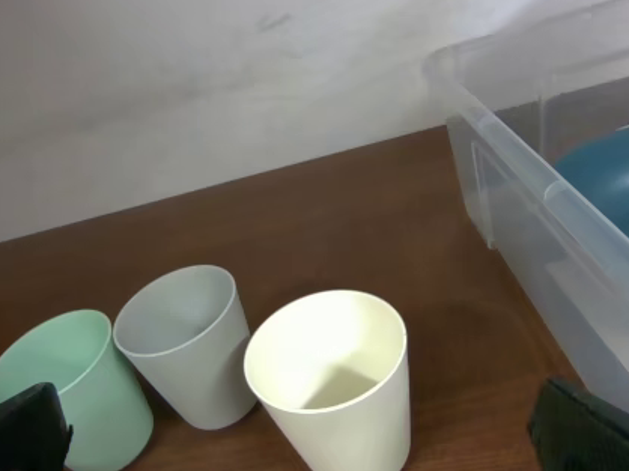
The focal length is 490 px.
(1) Grasp planning: width of the white cup at [179, 322]? Tell me briefly.
Solution: Close to 68 mm.
(2) Next: overall length of the white cup at [179, 322]. Answer in a sentence.
Solution: I make the white cup at [179, 322] about 99 mm.
